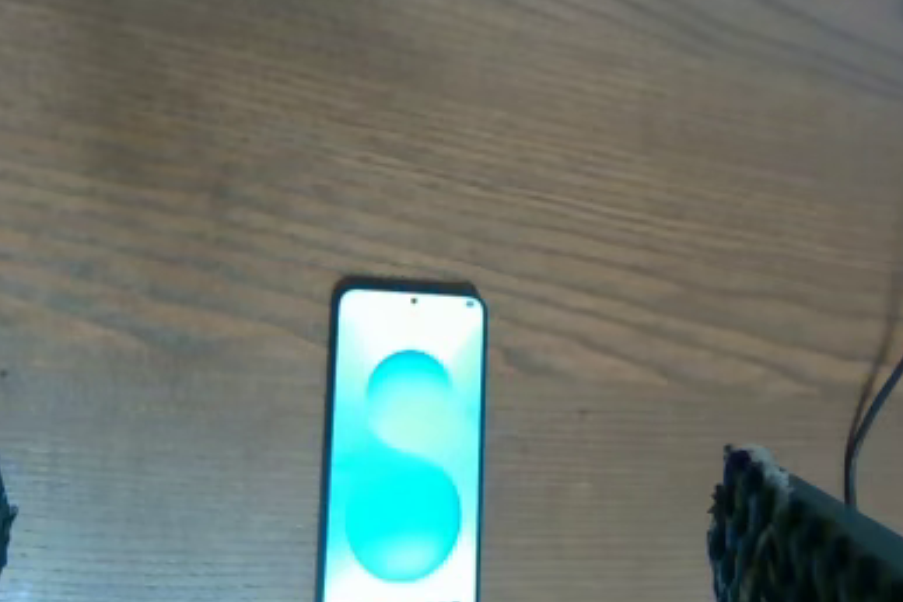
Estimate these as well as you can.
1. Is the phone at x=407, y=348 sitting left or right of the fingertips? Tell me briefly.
Right, as far as I can tell.
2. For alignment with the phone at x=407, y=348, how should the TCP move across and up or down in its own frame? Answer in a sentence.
Shift 1.5 centimetres right and 12.9 centimetres down.
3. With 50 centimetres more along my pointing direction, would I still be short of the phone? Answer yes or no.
No
